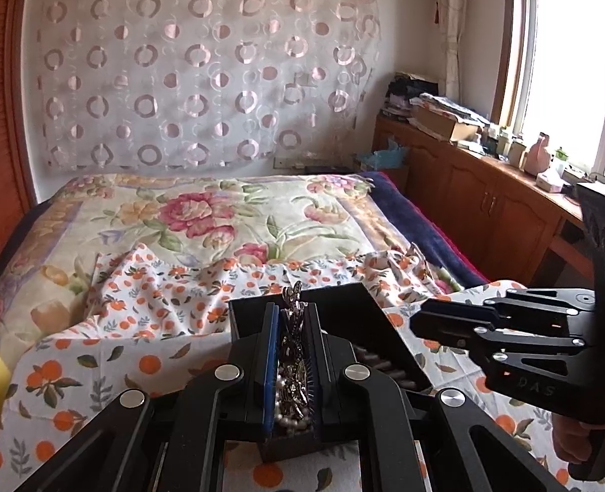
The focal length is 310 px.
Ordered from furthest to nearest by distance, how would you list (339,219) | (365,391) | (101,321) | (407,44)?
(407,44)
(339,219)
(101,321)
(365,391)

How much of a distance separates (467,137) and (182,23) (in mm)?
1808

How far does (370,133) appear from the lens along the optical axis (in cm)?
214.2

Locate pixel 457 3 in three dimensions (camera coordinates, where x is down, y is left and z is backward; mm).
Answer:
(-1612, -1069, -1400)

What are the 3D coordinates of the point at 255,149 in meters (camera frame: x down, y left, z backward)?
(-0.640, 0.314, -1.974)

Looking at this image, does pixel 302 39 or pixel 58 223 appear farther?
pixel 302 39

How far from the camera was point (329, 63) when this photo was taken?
5.796 feet

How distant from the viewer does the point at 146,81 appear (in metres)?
1.486

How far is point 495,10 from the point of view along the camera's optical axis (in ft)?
4.124

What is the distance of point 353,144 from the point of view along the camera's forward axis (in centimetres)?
213.6

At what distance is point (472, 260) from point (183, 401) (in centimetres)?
167.0

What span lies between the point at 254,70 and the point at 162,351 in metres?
1.856

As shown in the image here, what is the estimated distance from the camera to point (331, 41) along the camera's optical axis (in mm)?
1682

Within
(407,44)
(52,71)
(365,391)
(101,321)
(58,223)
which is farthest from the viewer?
(407,44)

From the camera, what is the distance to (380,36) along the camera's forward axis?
1.749 metres

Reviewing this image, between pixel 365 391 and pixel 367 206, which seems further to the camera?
pixel 367 206

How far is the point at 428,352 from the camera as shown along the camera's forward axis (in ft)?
0.961

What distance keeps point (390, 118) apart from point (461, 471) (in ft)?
7.389

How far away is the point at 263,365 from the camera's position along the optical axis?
8.4cm

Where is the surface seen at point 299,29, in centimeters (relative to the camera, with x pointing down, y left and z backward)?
(-135.0, 0.6, -159.4)

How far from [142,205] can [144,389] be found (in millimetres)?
949

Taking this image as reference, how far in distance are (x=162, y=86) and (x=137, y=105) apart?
0.193 m

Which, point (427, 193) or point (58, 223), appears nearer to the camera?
point (58, 223)
